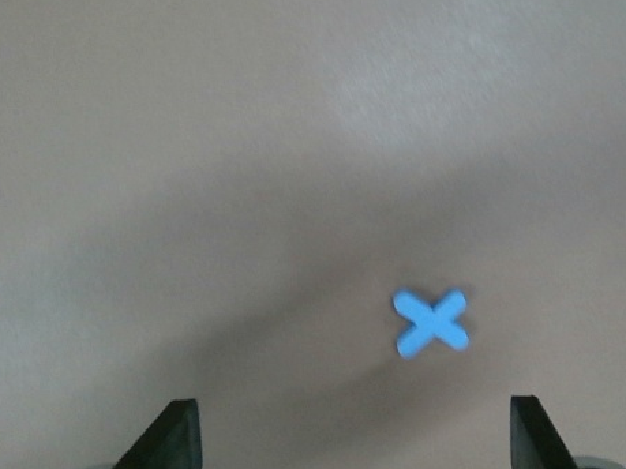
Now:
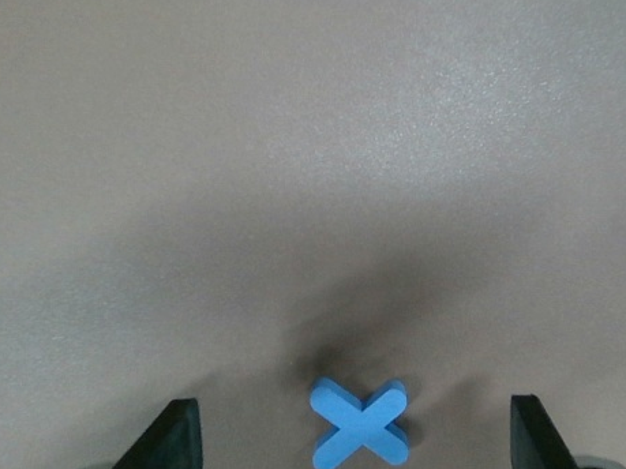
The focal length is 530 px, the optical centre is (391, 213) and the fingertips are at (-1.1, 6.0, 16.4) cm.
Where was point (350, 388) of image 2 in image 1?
[421, 295]
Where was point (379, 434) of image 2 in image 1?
[446, 327]
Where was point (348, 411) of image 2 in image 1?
[422, 310]
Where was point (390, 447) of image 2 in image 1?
[455, 337]
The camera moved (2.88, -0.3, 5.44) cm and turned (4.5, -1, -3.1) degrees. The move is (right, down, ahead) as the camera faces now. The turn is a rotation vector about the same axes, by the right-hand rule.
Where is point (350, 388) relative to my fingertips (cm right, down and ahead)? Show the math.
Same point in image 1: (421, 295)
Lens distortion: small
With the camera's turn undone = (421, 295) rotated by (-4.5, 1, 3.1) degrees = (425, 340)
Disparity in x = 425 - 350 = 75 px
Pixels from centre = 425 - 391 = 34 px
Depth = (focal length * move right - pixels from centre * move ahead) / disparity = (530 * 2.88 - 34 * 5.44) / 75 = (1526.4 - 184.96) / 75 = 1341.44 / 75 = 17.9 cm
Right of the camera = (x - centre x) * depth / focal length = (350 - 391) * 17.9 / 530 = -1.4 cm
Down from the camera = (y - centre y) * depth / focal length = (388 - 213) * 17.9 / 530 = 5.9 cm
Offset = (right, down, depth) - fingertips = (-1.4, 5.9, 17.9) - (-1.1, 6.0, 16.4) = (-0.3, -0.1, 1.5) cm
Between the fingers? no
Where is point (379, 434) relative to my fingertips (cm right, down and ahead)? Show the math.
Same point in image 1: (446, 327)
Lens distortion: small
With the camera's turn undone = (446, 327) rotated by (-4.5, 1, 3.1) degrees = (449, 375)
Disparity in x = 449 - 379 = 70 px
Pixels from centre = 449 - 391 = 58 px
Depth = (focal length * move right - pixels from centre * move ahead) / disparity = (530 * 2.88 - 58 * 5.44) / 70 = (1526.4 - 315.52) / 70 = 1210.88 / 70 = 17.3 cm
Right of the camera = (x - centre x) * depth / focal length = (379 - 391) * 17.3 / 530 = -0.4 cm
Down from the camera = (y - centre y) * depth / focal length = (434 - 213) * 17.3 / 530 = 7.2 cm
Offset = (right, down, depth) - fingertips = (-0.4, 7.2, 17.3) - (-1.1, 6.0, 16.4) = (0.7, 1.2, 0.9) cm
Between the fingers? maybe
